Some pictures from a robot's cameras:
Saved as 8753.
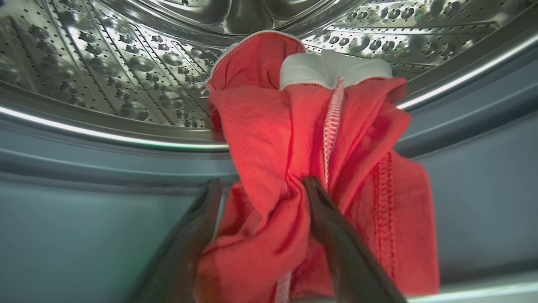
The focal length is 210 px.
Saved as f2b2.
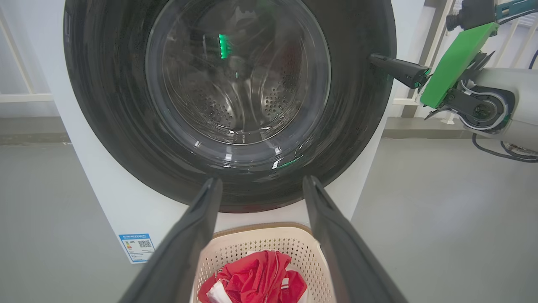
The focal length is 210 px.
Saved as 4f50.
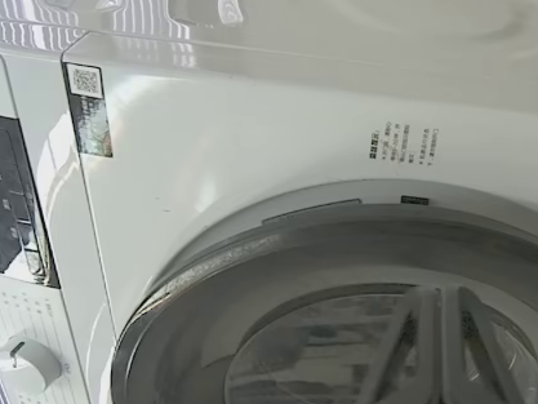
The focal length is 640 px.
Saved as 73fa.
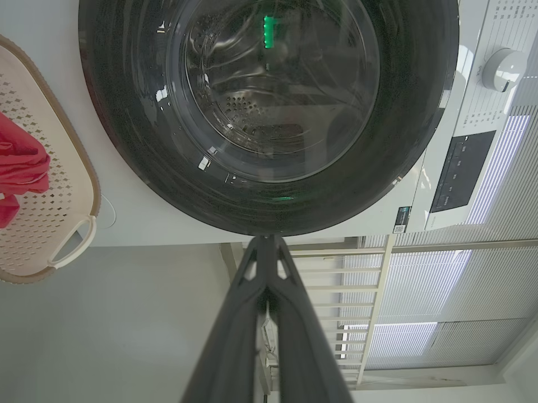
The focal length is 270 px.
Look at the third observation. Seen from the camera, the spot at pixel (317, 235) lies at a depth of 44 cm.
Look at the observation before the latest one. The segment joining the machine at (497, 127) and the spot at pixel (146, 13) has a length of 30 cm.
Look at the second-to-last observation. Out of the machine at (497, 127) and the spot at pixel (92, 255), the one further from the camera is the spot at pixel (92, 255).
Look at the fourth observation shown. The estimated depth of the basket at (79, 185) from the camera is 50 cm.
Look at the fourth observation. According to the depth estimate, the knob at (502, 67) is 39 cm from the camera.
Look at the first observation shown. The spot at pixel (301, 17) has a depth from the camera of 33 cm.
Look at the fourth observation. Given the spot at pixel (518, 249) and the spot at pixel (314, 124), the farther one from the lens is the spot at pixel (518, 249).
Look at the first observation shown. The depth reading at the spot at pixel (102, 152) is 10 cm.
